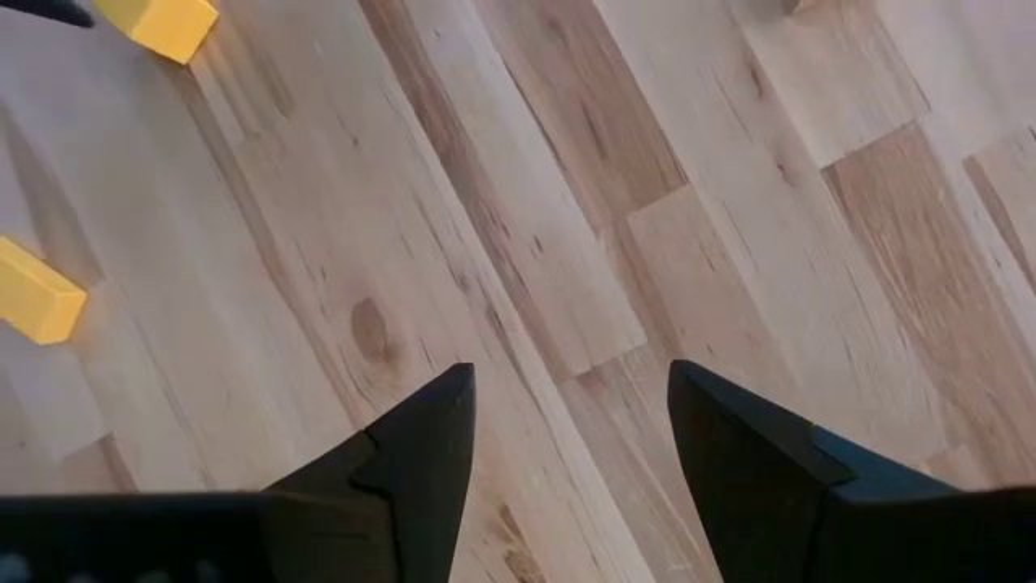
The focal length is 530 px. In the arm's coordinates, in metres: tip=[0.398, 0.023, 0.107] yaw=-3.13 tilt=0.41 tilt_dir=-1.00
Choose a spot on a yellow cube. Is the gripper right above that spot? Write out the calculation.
Yellow cube: at (41, 298)
Where the gripper would land: (613, 332)
Error right in the picture ≈ -0.275 m
Error up in the picture ≈ 0.014 m
Picture right, in the arm's axes = (cos(yaw), sin(yaw)) = (cos(-3.13), sin(-3.13)) = (-1.000, -0.012)
Picture up, in the arm's axes = (-sin(yaw), cos(yaw)) = (0.012, -1.000)
Move = error right · picture right + error up · picture up = -0.275 · (-1.000, -0.012) + 0.014 · (0.012, -1.000) = (0.275, -0.011) m
New position = tip + move = (0.398, 0.023) + (0.275, -0.011) = (0.673, 0.012) m
Length of the move = √(0.275² + (-0.011)²) = 0.275 m
Lined up (within 0.02 m)? 0.275 ≥ 0.02, so no
